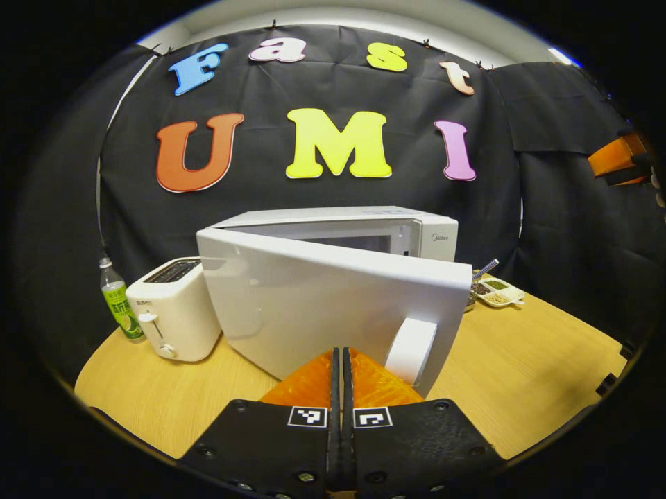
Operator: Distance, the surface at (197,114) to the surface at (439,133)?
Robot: A straight line from the surface at (197,114) to the surface at (439,133) would be 34.4 in long.
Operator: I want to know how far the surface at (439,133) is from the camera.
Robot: The picture puts the surface at (439,133) at a depth of 26.3 in.
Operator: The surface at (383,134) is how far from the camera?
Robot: The distance from the camera to the surface at (383,134) is 25.6 in.
